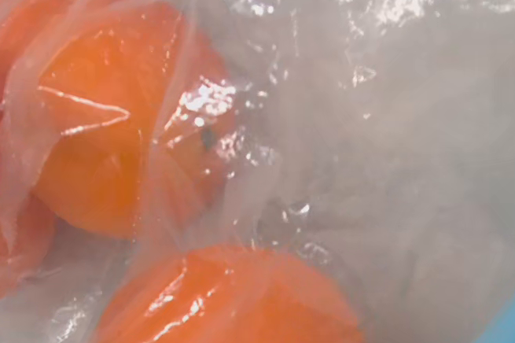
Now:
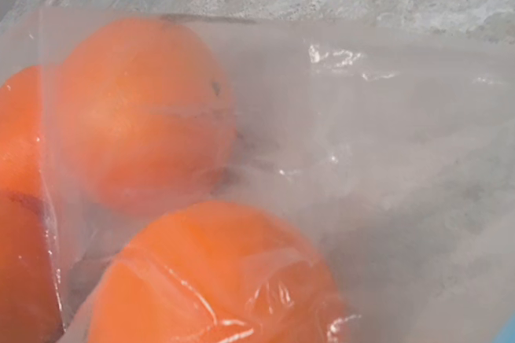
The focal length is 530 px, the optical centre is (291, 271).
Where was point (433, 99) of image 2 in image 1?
out of view
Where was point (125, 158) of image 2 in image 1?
moved
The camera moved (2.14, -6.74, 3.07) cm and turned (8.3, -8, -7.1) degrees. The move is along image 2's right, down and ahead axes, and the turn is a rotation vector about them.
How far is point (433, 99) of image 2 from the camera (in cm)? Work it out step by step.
Match in image 1: out of view, so can't triangulate
Depth by eye ~ 22.2 cm
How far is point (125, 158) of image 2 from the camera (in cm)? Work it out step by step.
Match in image 1: it moved, so can't triangulate
Depth by eye ~ 19.7 cm
